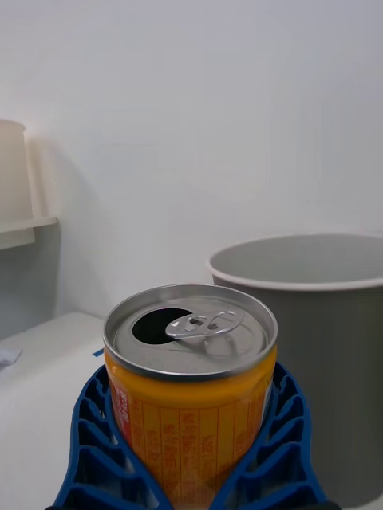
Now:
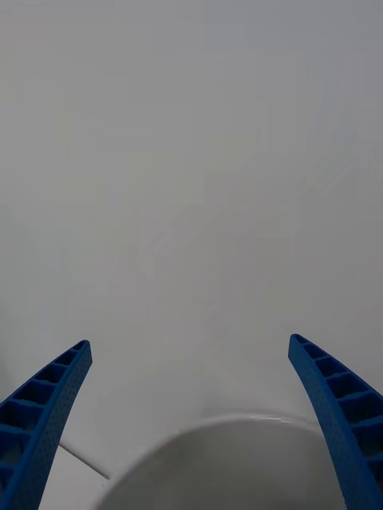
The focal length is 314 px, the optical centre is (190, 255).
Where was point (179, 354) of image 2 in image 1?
[255, 215]
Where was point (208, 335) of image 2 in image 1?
[277, 194]
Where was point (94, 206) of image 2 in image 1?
[207, 125]
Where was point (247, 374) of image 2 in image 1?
[301, 213]
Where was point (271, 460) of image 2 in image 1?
[315, 257]
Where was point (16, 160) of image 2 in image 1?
[151, 106]
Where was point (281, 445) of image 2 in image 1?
[321, 246]
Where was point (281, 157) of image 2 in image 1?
[326, 73]
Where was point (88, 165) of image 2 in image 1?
[207, 99]
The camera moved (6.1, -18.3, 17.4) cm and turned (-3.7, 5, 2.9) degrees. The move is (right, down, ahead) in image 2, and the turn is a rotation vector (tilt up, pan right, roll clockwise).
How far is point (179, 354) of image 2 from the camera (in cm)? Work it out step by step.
Same point in image 1: (255, 215)
Lens distortion: small
With the camera's turn undone = (255, 215) rotated by (3.7, -5, -2.9) degrees = (225, 192)
Shift in y = 192 - 354 = -162 px
Pixels from centre = 192 - 255 = -63 px
Depth = (focal length * move down - pixels from centre * move ahead) / shift = (314 * (-18.3) - (-63) * 17.4) / (-162) = (-5746.2 - (-1096.2)) / (-162) = -4650 / (-162) = 28.7 cm
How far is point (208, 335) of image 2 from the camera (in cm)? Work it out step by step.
Same point in image 1: (277, 194)
Lens distortion: small
With the camera's turn undone = (277, 194) rotated by (3.7, -5, -2.9) degrees = (246, 170)
Shift in y = 170 - 335 = -165 px
Pixels from centre = 170 - 255 = -85 px
Depth = (focal length * move down - pixels from centre * move ahead) / shift = (314 * (-18.3) - (-85) * 17.4) / (-165) = (-5746.2 - (-1479)) / (-165) = -4267.2 / (-165) = 25.9 cm
